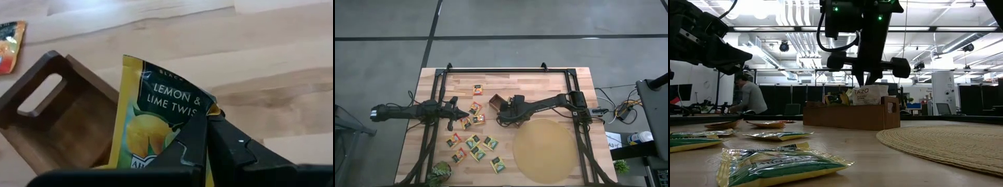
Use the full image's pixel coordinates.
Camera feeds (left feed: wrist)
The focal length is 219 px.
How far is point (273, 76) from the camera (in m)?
0.204
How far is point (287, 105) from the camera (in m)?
0.192
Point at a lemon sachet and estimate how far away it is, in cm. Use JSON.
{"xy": [150, 124], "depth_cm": 11.3}
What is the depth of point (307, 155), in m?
0.175
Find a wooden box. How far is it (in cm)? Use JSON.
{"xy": [57, 111], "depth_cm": 20.2}
